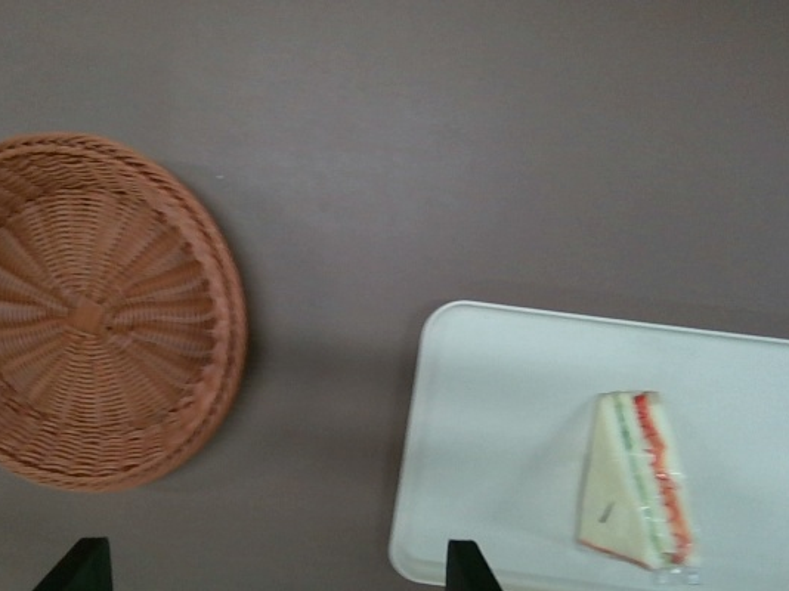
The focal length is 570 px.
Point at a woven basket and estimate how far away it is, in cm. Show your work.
Position in the image: (74, 294)
Edges: (74, 135), (74, 488)
Size in the image = 488 - 135 = 353 px
Physical size: about 29.0 cm
Distance = focal length * physical size / size in the image = 570 * 29.0 / 353 = 46.8 cm
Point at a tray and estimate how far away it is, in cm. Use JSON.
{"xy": [510, 380], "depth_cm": 49.8}
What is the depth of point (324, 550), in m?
0.547
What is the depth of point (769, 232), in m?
0.460
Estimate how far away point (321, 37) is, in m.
0.456
